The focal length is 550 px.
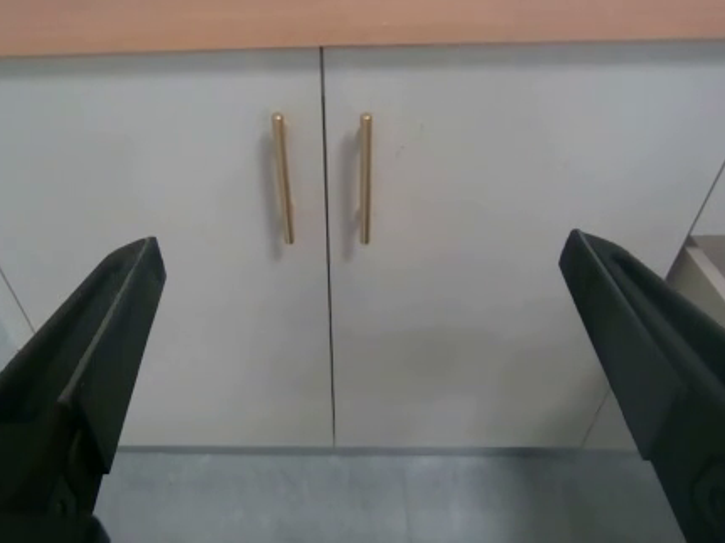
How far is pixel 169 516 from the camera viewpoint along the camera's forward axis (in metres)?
0.857

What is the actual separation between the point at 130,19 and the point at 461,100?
299 mm

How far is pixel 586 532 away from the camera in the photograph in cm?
87.1

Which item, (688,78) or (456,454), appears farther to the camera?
(456,454)

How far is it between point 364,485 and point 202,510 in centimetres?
27.3

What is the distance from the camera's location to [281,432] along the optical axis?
2.695 feet

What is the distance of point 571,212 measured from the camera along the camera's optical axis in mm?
570

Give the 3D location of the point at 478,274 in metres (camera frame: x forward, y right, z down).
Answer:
(0.624, 0.127, 0.005)

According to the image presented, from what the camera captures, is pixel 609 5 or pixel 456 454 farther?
pixel 456 454

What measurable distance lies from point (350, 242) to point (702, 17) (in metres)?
0.377

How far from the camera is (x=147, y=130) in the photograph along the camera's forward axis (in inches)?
19.30

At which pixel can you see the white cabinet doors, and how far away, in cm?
[495,239], 59.0 cm

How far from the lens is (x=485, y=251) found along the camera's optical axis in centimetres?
60.0

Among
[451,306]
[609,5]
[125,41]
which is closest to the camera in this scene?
[125,41]

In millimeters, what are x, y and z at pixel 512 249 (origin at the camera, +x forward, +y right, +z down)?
(599, 158, -22)

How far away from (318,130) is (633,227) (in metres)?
0.343

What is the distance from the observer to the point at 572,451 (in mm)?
969

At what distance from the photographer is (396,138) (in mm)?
508
